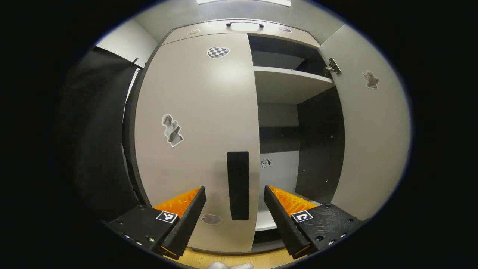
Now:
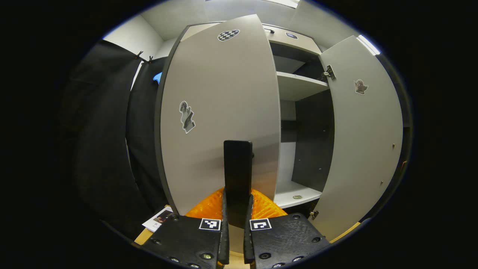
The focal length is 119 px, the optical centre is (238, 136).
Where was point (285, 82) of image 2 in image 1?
[283, 81]
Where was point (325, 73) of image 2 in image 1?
[327, 67]
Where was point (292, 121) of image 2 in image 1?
[295, 127]
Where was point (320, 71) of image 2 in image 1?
[322, 66]
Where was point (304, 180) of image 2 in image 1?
[309, 192]
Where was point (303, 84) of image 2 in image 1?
[304, 81]
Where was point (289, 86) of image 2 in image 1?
[289, 86]
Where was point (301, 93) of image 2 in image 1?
[303, 94]
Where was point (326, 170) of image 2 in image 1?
[334, 183]
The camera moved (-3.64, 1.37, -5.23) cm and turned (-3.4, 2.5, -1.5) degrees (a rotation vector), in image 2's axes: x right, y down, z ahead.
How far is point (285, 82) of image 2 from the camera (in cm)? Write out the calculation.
Match in image 1: (283, 81)
Lens distortion: too large to triangulate
Estimated depth: about 30.8 cm
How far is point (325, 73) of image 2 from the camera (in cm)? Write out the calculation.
Match in image 1: (327, 67)
Lens distortion: too large to triangulate
Estimated depth: about 25.9 cm
